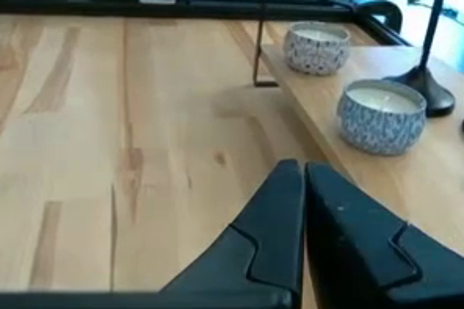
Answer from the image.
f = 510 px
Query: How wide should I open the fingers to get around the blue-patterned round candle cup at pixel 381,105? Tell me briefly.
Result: The blue-patterned round candle cup at pixel 381,105: about 2.3 inches.
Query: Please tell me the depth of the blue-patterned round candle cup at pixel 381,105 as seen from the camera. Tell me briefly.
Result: About 14.4 inches.
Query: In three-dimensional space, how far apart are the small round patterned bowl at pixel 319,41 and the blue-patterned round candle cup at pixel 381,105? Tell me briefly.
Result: I get 4.6 inches.
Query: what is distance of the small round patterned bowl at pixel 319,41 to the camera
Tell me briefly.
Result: Somewhere near 18.1 inches.
